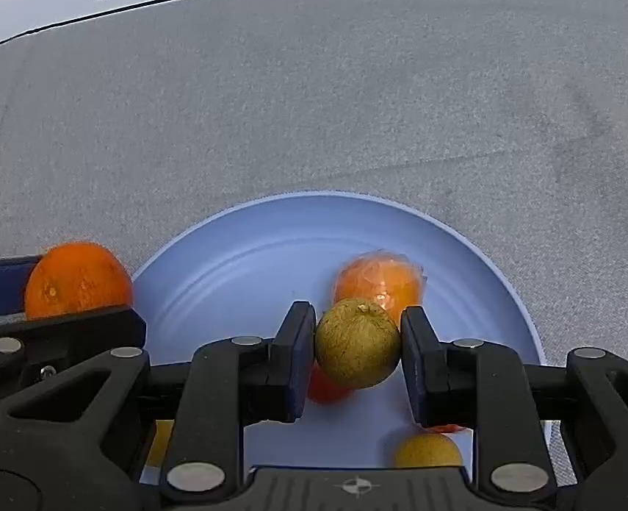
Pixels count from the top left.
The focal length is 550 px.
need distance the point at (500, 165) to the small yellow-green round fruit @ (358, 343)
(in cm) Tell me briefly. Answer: Best guess: 18.4 cm.
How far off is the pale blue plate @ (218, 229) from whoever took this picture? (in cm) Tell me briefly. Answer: 26.5 cm or so.
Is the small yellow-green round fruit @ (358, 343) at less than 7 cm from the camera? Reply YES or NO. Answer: NO.
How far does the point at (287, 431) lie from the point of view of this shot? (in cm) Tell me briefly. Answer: 23.2 cm from the camera.
